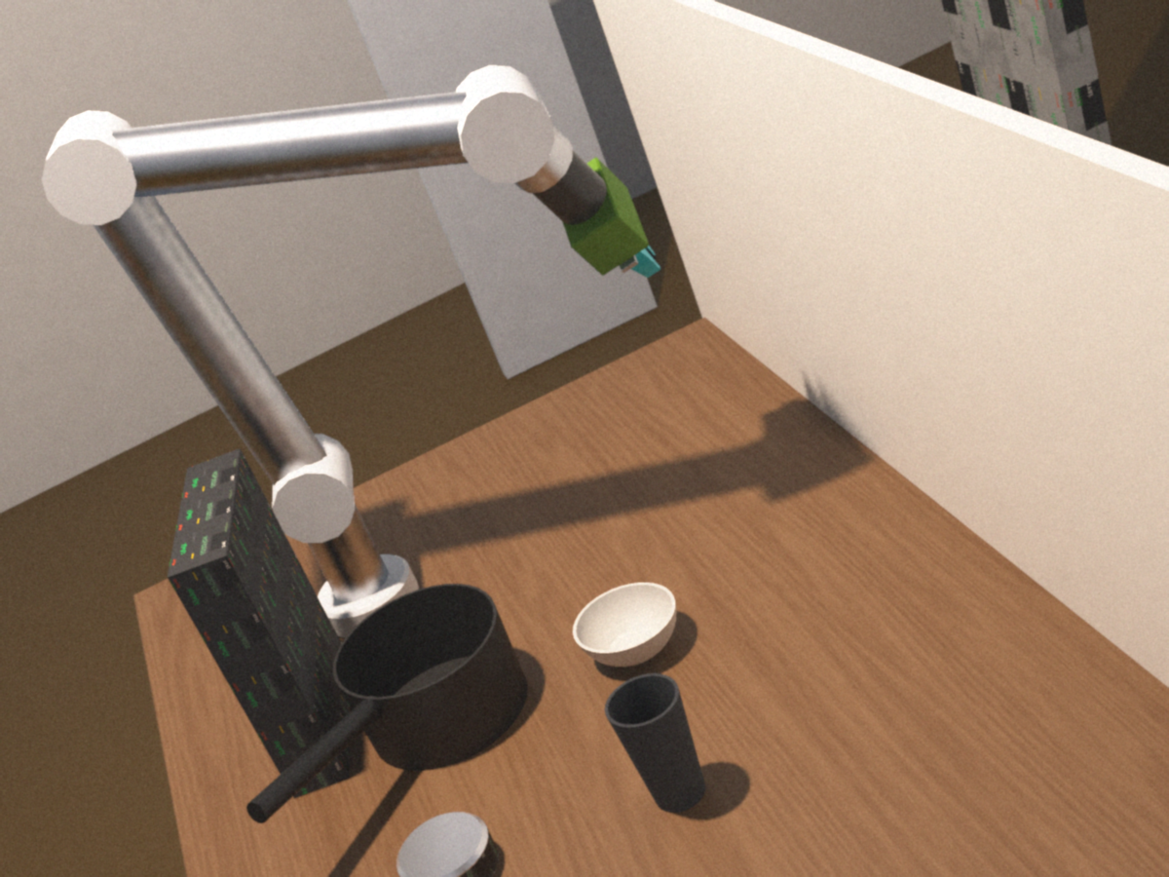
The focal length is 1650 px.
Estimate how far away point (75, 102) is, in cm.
376.2
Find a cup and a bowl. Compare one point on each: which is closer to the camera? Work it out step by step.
Cup: pixel (658, 740), depth ≈ 136.5 cm
Bowl: pixel (626, 624), depth ≈ 165.5 cm
Comparison: 136.5 < 165.5
Closer: cup
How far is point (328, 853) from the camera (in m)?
1.525
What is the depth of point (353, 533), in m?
1.784
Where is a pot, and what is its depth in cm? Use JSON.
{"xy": [407, 663], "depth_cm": 170.0}
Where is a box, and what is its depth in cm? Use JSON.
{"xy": [257, 613], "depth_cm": 150.8}
